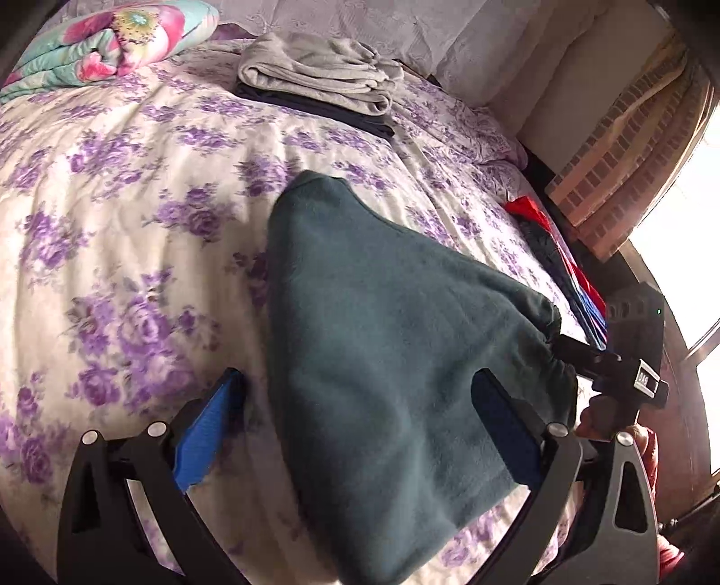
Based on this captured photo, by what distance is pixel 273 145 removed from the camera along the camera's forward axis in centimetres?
22.1

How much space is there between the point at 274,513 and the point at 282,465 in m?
0.021

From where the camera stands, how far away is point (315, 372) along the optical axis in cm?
9.7

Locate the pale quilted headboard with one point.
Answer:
(360, 27)

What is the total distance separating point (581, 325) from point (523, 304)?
0.307 m

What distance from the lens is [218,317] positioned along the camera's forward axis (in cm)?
11.6

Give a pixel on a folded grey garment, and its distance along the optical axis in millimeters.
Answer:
(320, 72), 279 millimeters

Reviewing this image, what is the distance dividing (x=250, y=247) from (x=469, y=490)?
0.174 metres

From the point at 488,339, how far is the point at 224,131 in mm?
281

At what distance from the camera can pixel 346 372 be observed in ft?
0.333

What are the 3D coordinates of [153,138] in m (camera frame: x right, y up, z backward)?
(-0.171, 0.132, -0.156)

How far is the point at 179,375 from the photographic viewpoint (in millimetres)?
93

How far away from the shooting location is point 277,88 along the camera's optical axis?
0.933 feet

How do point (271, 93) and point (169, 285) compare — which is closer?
point (169, 285)

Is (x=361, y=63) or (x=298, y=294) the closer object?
(x=298, y=294)

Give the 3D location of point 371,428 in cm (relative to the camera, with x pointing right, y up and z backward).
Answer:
(0.5, -4.8, -9.2)

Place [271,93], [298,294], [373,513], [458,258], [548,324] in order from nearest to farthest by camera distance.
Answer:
1. [373,513]
2. [298,294]
3. [458,258]
4. [548,324]
5. [271,93]

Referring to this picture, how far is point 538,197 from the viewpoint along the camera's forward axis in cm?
67.6

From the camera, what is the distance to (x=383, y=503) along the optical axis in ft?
0.252
